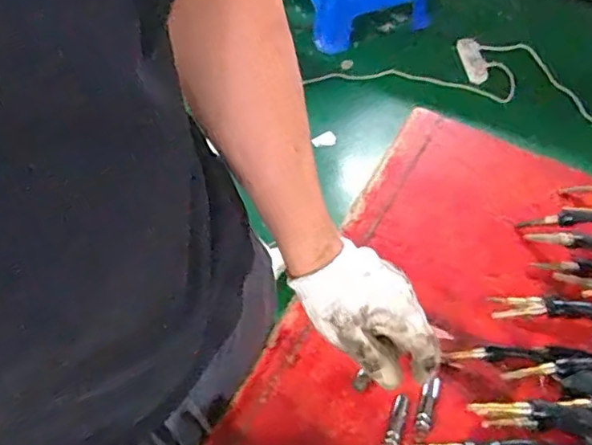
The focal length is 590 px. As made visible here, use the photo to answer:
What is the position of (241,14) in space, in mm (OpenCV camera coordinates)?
(-39, -146, 416)

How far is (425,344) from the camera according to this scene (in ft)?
1.640

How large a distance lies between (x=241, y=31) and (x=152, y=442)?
0.318m

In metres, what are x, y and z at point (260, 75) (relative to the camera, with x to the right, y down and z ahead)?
(-0.027, -0.109, 0.437)

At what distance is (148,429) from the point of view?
0.436 m

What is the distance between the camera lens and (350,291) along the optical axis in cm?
49.3

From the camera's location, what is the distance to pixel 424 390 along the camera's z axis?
0.572 metres

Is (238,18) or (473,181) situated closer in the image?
(238,18)

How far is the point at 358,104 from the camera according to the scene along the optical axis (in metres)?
1.782

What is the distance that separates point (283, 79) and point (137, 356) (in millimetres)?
228

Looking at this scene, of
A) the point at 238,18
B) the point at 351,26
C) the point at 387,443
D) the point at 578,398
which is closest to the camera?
the point at 238,18

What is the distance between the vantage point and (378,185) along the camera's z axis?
2.361ft

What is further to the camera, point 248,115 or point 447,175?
point 447,175

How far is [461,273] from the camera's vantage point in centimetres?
65.7

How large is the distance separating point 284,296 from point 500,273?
23.9cm

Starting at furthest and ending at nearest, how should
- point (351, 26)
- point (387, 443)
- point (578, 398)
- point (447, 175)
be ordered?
point (351, 26) > point (447, 175) > point (387, 443) > point (578, 398)

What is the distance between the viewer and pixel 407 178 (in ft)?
2.408

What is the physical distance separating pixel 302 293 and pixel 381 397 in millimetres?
151

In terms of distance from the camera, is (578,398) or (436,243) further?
(436,243)

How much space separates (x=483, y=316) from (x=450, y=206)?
0.148m

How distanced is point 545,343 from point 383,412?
0.174m

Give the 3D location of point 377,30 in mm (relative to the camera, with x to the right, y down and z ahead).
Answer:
(271, -637, 1989)

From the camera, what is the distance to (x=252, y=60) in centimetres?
43.0
